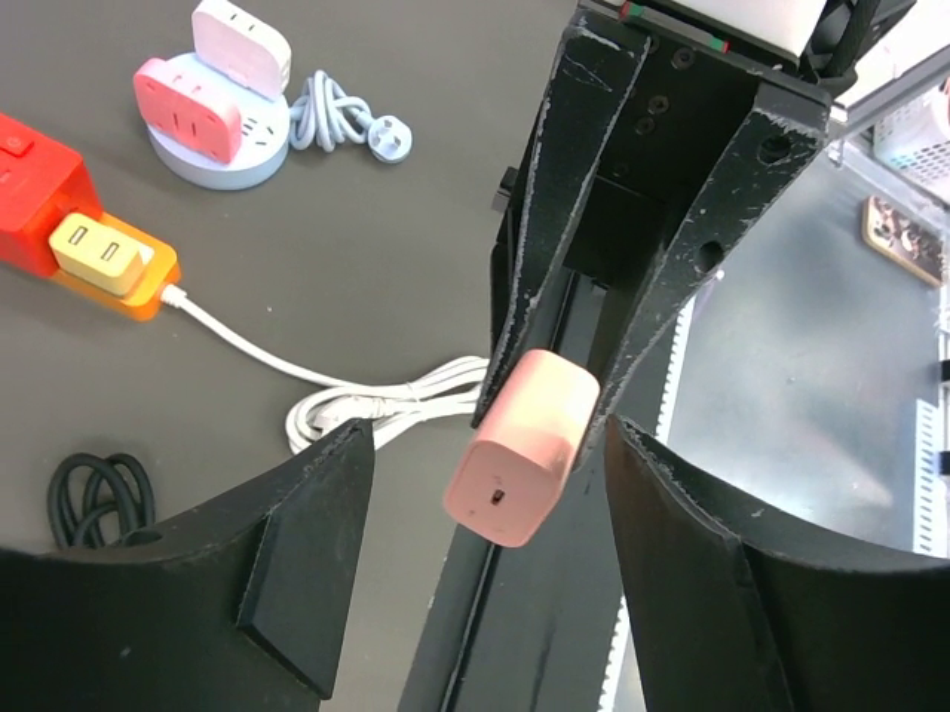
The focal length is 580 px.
From the camera's view, compared with the plug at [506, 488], is the small yellow adapter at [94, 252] right or left?
A: right B: left
B
In this photo, which way must the small yellow adapter travel vertically to reach the plug: up or down?
A: down B: up
A
To get to the small yellow adapter, which way along the depth axis does the plug move, closer to the camera or farther from it?
A: farther B: closer
A
